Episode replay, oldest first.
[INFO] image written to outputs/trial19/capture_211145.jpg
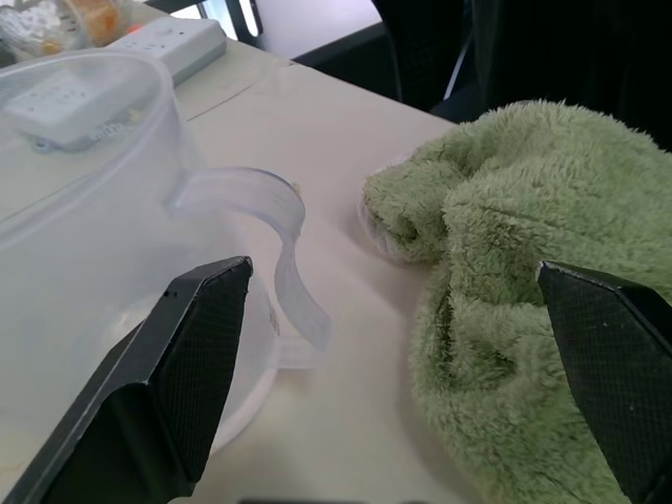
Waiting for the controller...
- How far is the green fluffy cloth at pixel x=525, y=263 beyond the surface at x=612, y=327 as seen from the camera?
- approx. 1.9 inches
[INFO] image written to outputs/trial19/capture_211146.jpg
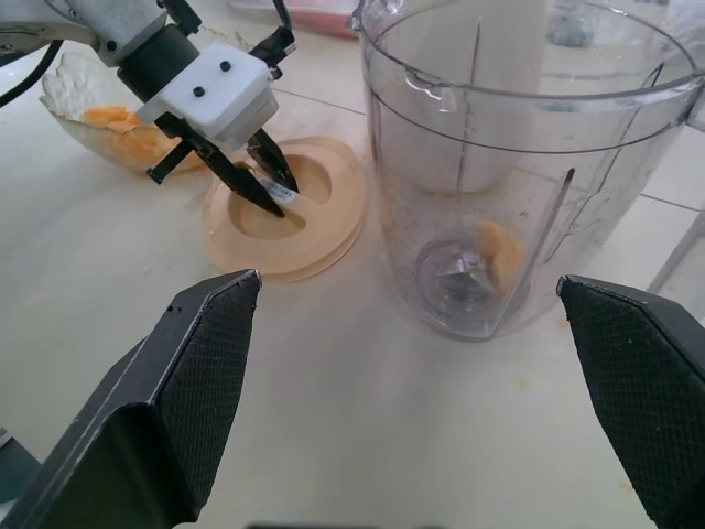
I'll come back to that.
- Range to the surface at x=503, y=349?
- approx. 10.0 inches
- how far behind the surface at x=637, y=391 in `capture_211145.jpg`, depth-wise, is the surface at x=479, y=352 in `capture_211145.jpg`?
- approx. 2.3 inches
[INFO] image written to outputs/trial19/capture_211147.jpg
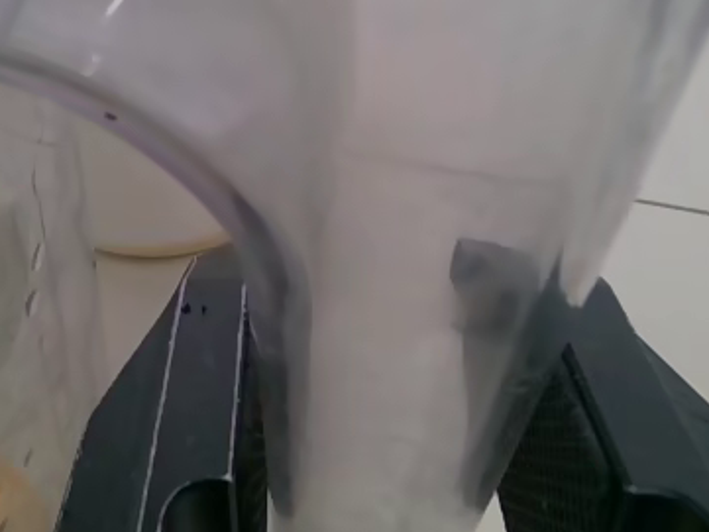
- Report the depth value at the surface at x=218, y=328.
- approx. 2.8 inches
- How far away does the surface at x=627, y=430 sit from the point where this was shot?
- approx. 2.7 inches
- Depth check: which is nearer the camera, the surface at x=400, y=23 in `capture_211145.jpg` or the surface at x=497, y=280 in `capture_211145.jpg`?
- the surface at x=497, y=280 in `capture_211145.jpg`
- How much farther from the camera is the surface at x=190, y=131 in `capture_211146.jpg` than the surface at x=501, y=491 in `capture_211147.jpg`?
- 6.7 inches
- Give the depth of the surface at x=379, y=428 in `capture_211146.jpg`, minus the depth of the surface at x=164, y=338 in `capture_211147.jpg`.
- 6.4 inches
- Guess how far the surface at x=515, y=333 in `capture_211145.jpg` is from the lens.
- approx. 4.4 inches
